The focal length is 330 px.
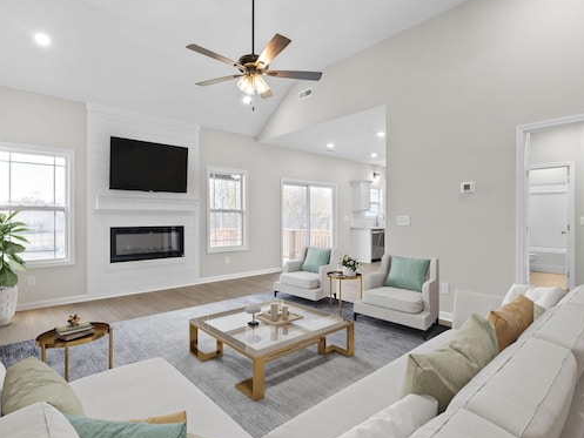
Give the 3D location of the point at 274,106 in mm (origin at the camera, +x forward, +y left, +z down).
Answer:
(6270, 325, -2130)

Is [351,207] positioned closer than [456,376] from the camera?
No

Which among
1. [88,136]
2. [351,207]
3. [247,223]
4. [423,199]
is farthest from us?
[351,207]

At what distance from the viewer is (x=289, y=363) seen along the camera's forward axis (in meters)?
2.85

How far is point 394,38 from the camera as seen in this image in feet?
14.6

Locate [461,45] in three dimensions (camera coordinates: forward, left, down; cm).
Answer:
(384, -199, -204)

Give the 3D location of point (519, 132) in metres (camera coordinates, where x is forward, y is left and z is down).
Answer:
(3.44, -2.39, -0.91)

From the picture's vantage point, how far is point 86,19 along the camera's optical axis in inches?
155

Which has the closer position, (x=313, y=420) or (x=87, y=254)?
(x=313, y=420)

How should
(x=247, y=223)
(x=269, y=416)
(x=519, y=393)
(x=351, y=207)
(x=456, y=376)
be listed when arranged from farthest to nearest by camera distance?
1. (x=351, y=207)
2. (x=247, y=223)
3. (x=269, y=416)
4. (x=456, y=376)
5. (x=519, y=393)

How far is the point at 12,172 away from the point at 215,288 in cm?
327

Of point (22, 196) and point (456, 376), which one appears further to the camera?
point (22, 196)

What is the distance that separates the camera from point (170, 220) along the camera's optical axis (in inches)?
229

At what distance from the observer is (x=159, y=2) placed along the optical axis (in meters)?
3.82

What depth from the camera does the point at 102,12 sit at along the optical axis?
393 cm

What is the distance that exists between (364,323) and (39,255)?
4.47 meters

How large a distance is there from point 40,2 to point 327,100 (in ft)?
12.2

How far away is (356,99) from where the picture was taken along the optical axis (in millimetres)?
4916

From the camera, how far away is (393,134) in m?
4.53

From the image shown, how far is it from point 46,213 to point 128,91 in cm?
211

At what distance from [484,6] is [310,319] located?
3882mm

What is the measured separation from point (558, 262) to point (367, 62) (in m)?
5.71

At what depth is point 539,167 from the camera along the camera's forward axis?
218 inches
